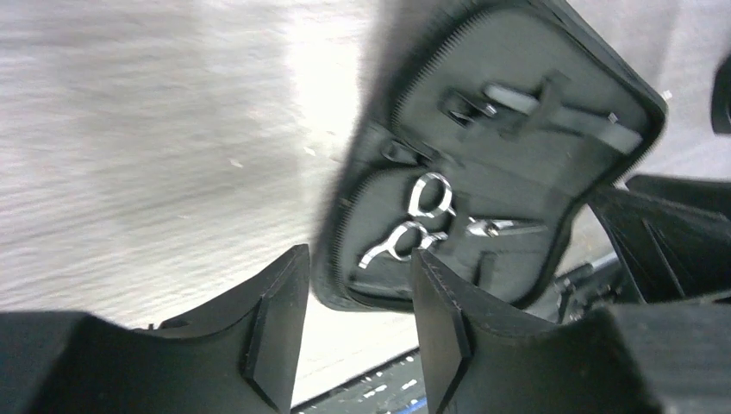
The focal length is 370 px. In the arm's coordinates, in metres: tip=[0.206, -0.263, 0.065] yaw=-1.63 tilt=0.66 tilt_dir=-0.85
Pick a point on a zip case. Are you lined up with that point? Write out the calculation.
Zip case: pixel (514, 116)
Going straight down, the gripper lands at: (308, 205)
Error right in the picture ≈ 0.111 m
Error up in the picture ≈ 0.041 m
Picture right, in the arm's axes = (cos(yaw), sin(yaw)) = (cos(-1.63), sin(-1.63)) = (-0.059, -0.998)
Picture up, in the arm's axes = (-sin(yaw), cos(yaw)) = (0.998, -0.059)
Move = error right × picture right + error up × picture up = 0.111 × (-0.059, -0.998) + 0.041 × (0.998, -0.059) = (0.034, -0.113) m
New position = tip + move = (0.206, -0.263) + (0.034, -0.113) = (0.240, -0.376) m
Distance to move = √(0.034² + (-0.113)²) = 0.118 m
Lined up (within 0.02 m)? 0.118 ≥ 0.02, so no
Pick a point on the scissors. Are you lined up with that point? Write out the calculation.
Scissors: pixel (485, 228)
Going straight down, the gripper lands at: (308, 205)
Error right in the picture ≈ 0.124 m
Error up in the picture ≈ -0.040 m
Picture right, in the arm's axes = (cos(yaw), sin(yaw)) = (cos(-1.63), sin(-1.63)) = (-0.059, -0.998)
Picture up, in the arm's axes = (-sin(yaw), cos(yaw)) = (0.998, -0.059)
Move = error right × picture right + error up × picture up = 0.124 × (-0.059, -0.998) + (-0.040) × (0.998, -0.059) = (-0.047, -0.121) m
New position = tip + move = (0.206, -0.263) + (-0.047, -0.121) = (0.159, -0.384) m
Distance to move = √((-0.047)² + (-0.121)²) = 0.130 m
Lined up (within 0.02 m)? 0.130 ≥ 0.02, so no
